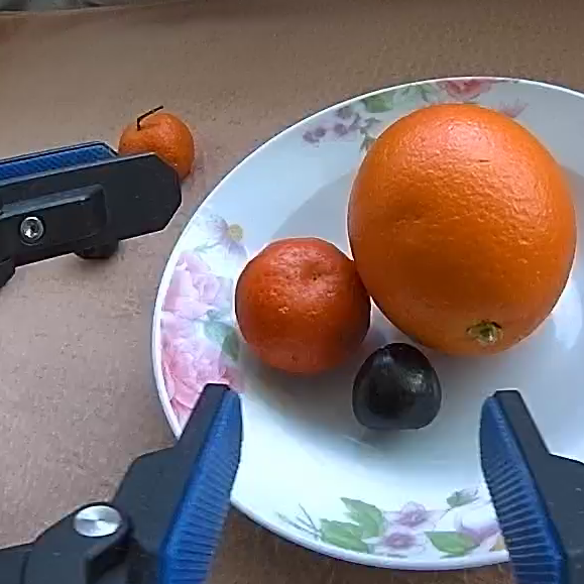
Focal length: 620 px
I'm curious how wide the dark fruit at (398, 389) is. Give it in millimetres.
Maybe 23 mm.
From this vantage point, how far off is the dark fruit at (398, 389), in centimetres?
Maybe 16.2 cm.
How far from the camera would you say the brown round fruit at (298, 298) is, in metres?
Looks like 0.173 m.
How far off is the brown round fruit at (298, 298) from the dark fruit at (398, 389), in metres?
Roughly 0.038 m.
